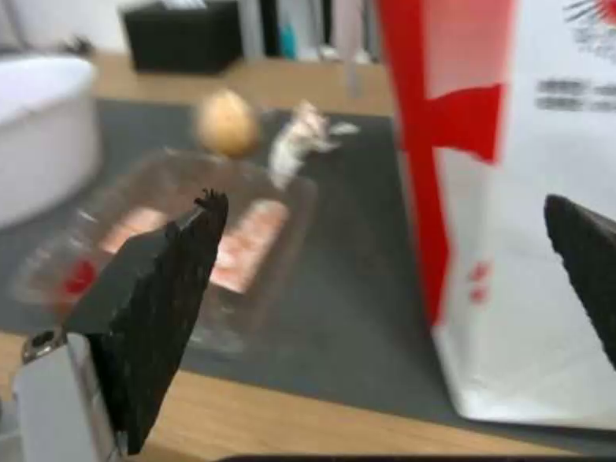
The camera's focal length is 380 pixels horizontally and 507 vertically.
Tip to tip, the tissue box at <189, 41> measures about 23 cm.
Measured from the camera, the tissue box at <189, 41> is 77 cm away.
